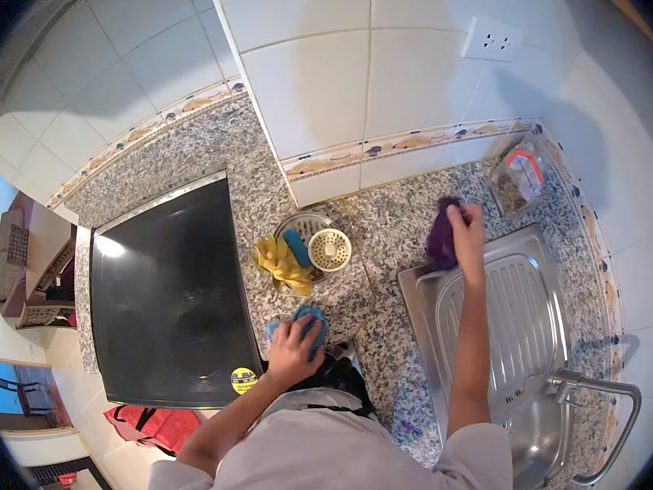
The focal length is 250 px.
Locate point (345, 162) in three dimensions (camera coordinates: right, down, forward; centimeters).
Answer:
(3.4, -14.9, 43.4)

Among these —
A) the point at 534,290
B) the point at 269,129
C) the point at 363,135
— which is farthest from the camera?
the point at 534,290

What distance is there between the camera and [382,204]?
0.55 m

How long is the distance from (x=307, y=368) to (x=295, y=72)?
0.46 meters

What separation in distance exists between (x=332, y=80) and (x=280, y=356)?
0.43 m

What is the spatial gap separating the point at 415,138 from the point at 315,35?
285 millimetres

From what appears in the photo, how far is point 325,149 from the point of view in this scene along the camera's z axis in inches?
15.24

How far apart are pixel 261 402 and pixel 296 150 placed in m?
0.43

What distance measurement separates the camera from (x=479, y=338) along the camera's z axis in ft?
1.06

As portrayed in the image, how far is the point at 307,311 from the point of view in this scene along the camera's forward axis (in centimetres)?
47.1

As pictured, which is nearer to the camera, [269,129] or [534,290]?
[269,129]

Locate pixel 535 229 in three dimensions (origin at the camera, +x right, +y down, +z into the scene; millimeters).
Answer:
(561, -40, 495)

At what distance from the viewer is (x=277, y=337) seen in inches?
16.98

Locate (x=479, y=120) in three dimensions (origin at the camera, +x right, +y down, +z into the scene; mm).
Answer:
(311, -253, 393)

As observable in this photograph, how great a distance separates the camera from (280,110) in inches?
11.29

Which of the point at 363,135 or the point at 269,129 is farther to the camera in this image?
the point at 363,135

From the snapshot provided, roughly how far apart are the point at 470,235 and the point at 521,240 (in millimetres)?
300

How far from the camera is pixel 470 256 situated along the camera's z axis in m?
0.35

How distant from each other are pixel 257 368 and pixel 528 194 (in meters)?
0.72

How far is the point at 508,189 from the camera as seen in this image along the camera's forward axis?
1.532 feet

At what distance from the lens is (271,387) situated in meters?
0.38

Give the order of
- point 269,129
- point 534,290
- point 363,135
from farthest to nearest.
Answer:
point 534,290 → point 363,135 → point 269,129
